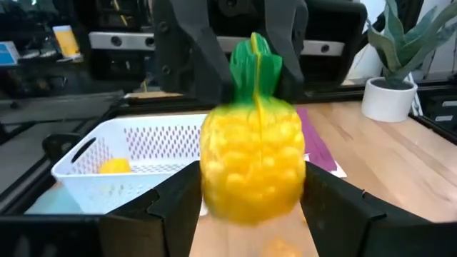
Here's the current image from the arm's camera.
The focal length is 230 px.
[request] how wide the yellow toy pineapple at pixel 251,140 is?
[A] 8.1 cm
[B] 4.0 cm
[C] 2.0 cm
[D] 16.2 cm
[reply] B
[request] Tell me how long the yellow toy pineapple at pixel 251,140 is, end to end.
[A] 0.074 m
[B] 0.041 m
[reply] A
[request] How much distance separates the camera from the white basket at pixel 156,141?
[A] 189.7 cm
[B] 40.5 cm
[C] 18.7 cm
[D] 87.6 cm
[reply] B
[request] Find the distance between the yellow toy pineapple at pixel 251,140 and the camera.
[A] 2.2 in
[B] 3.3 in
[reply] B
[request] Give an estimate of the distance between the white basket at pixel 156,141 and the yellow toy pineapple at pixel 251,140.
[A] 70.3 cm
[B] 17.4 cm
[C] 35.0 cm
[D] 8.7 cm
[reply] C
